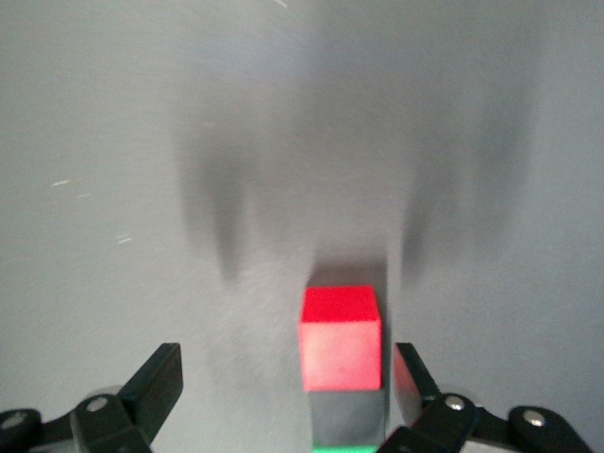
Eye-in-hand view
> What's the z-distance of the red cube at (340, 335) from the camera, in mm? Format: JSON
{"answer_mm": 152}
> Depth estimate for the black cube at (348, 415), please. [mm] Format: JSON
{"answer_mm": 208}
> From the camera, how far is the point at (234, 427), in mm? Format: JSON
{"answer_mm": 214}
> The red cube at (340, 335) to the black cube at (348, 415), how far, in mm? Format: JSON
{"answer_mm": 84}
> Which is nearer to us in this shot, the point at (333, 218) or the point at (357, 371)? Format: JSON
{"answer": "point at (357, 371)"}
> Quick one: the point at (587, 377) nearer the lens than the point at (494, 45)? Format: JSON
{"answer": false}
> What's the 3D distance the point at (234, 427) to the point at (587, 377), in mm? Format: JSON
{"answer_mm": 200}
